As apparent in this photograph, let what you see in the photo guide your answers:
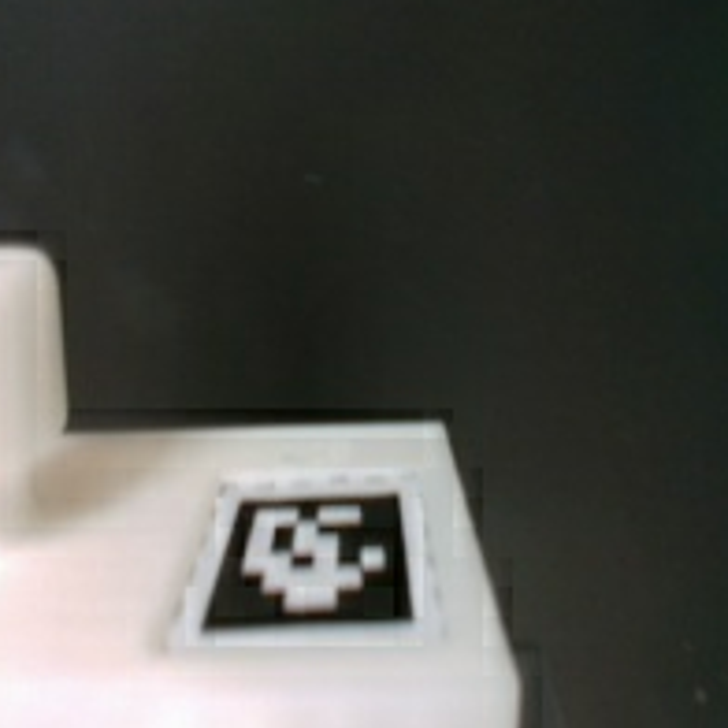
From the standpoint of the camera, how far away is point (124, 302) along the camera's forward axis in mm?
146

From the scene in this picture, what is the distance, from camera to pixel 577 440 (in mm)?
152

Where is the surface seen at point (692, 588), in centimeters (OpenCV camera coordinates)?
(9.0, 3.4, 15.9)

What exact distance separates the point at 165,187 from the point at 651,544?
136mm

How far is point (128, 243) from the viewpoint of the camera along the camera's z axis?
0.144 m

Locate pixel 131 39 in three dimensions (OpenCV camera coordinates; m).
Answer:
(-0.053, -0.042, 0.136)

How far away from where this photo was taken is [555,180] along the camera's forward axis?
141 mm

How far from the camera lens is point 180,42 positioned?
0.446 feet

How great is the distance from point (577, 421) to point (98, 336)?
0.122 metres

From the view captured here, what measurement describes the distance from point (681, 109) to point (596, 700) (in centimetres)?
9.2

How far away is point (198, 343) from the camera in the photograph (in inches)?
5.83

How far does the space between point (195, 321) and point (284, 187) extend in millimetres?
30

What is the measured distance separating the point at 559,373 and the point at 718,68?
2.11 inches

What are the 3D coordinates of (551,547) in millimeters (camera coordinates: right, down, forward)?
(51, 28, 157)

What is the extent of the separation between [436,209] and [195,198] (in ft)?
0.191

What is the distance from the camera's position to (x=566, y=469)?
15.4 centimetres

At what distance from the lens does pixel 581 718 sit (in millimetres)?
166

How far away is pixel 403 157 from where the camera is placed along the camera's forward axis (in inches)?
5.53
